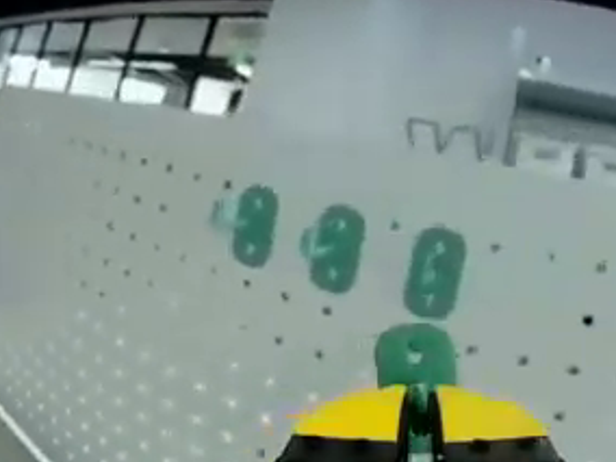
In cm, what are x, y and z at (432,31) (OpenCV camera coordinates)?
(73.5, -123.0, 255.8)

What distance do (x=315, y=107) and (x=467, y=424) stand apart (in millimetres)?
2771

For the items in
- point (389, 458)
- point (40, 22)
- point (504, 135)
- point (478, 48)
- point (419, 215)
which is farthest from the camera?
point (40, 22)

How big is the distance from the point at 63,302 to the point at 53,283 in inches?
0.88

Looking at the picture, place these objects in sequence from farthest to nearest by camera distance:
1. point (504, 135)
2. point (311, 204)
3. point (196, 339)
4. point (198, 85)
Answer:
point (198, 85), point (504, 135), point (196, 339), point (311, 204)

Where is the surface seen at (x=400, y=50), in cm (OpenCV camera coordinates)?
(54.3, -111.1, 263.7)

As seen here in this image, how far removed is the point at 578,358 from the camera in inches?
7.24

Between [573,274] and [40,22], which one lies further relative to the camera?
[40,22]

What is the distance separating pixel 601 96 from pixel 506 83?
0.693m

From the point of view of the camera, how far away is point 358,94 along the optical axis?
2.654 m

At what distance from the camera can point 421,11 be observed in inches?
101.96

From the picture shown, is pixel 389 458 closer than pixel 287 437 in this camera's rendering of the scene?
Yes

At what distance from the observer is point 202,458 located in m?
0.285

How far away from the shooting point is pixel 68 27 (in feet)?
15.225

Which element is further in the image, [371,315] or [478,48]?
[478,48]

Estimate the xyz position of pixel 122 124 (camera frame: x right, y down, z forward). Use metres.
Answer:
(-0.141, -0.072, 0.316)

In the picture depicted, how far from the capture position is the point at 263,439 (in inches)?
10.31

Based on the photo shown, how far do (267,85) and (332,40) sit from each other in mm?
510

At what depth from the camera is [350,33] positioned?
8.765 feet

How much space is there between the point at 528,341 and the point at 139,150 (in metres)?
0.269

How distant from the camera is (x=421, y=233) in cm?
21.7

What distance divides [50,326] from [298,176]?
0.936 feet

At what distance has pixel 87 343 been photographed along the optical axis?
1.106 feet
